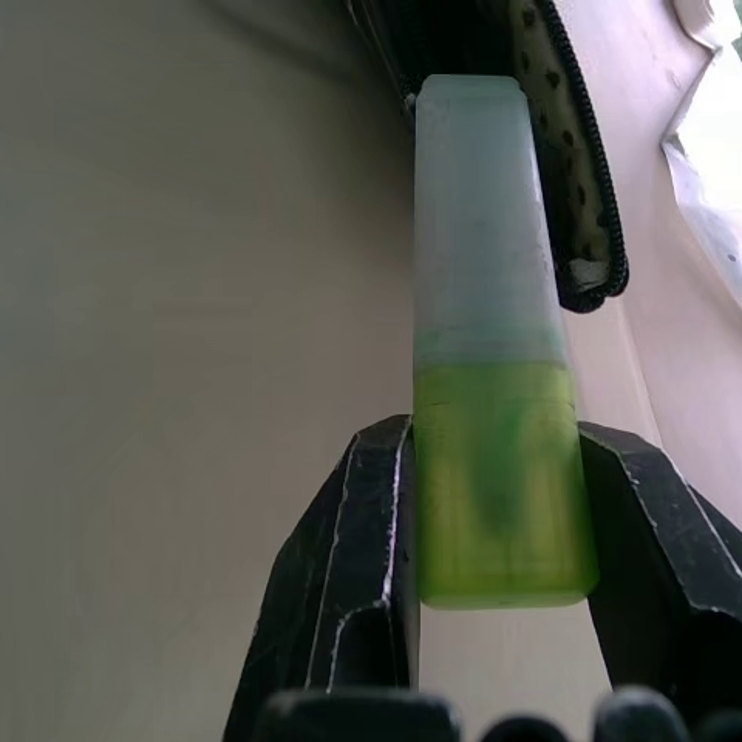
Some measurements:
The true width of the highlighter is 2.4 centimetres.
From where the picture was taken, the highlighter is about 9.7 centimetres away.
